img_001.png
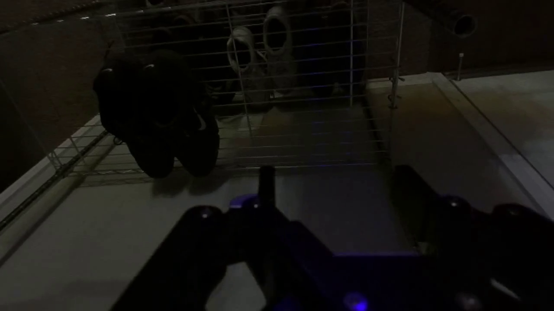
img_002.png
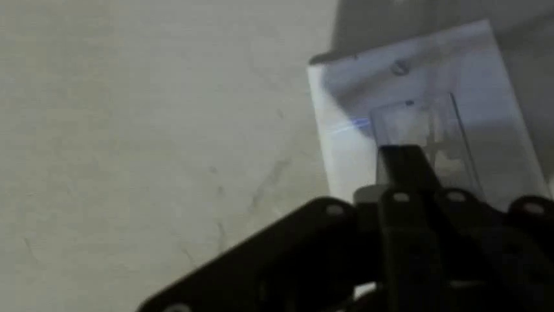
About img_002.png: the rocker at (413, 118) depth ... 193 mm
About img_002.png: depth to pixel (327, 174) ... 202 mm
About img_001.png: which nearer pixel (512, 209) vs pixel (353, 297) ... Pixel (353, 297)
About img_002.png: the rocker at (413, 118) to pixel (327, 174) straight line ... 43 mm
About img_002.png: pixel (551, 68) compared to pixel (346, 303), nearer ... Pixel (346, 303)
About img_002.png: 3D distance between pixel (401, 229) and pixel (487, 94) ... 109 mm
